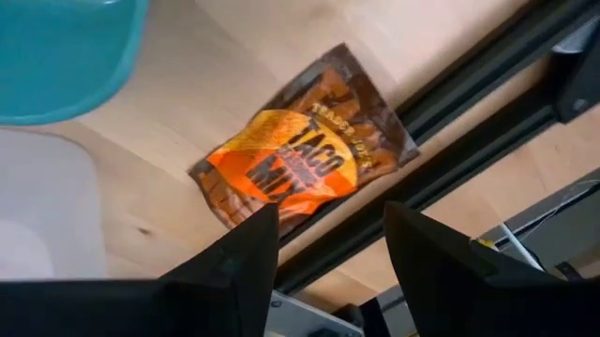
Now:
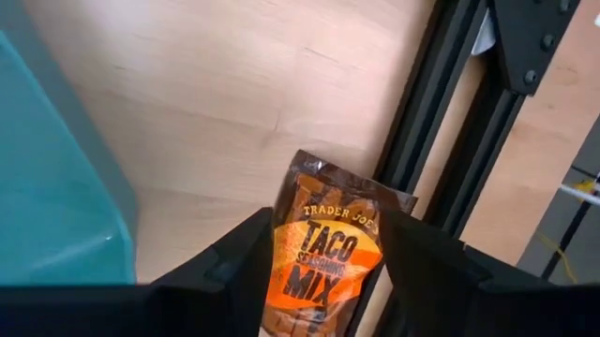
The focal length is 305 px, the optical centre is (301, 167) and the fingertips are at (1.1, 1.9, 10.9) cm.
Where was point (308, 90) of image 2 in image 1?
out of view
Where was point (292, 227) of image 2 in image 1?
[292, 115]
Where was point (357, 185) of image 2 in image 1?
[377, 111]
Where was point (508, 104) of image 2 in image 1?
[538, 122]
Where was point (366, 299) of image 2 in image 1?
[312, 221]
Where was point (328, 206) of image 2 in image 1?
[338, 115]
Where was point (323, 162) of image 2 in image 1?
[359, 70]
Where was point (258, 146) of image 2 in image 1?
[310, 12]
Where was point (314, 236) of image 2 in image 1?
[307, 136]
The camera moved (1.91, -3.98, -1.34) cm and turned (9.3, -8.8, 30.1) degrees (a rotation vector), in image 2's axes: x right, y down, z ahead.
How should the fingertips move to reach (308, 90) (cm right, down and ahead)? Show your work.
Match in image 1: out of view, so can't triangulate
Estimated depth ≈ 17.4 cm
Right of the camera = (x - centre x) · depth / focal length = (308 - 301) · 17.4 / 305 = 0.4 cm
Down from the camera = (y - centre y) · depth / focal length = (90 - 167) · 17.4 / 305 = -4.4 cm
From the fingertips = (right, down, depth) - fingertips = (0.4, -4.4, 17.4) - (1.1, 1.9, 10.9) = (-0.7, -6.3, 6.5) cm
Between the fingers? no
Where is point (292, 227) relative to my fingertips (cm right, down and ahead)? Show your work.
Match in image 1: (292, 115)
Lens distortion: small
Corrected for the turn = (292, 115) rotated by (-9.3, 8.8, -30.1) degrees = (325, 162)
Shift in y = 162 - 227 = -65 px
Pixels from centre = 162 - 167 = -5 px
Depth = (focal length · move down - pixels from centre · move ahead) / shift = (305 · (-3.98) - (-5) · (-1.34)) / (-65) = (-1213.9 - 6.7) / (-65) = -1220.6 / (-65) = 18.8 cm
Right of the camera = (x - centre x) · depth / focal length = (292 - 301) · 18.8 / 305 = -0.6 cm
Down from the camera = (y - centre y) · depth / focal length = (227 - 167) · 18.8 / 305 = 3.7 cm
From the fingertips = (right, down, depth) - fingertips = (-0.6, 3.7, 18.8) - (1.1, 1.9, 10.9) = (-1.7, 1.8, 7.9) cm
Between the fingers? no
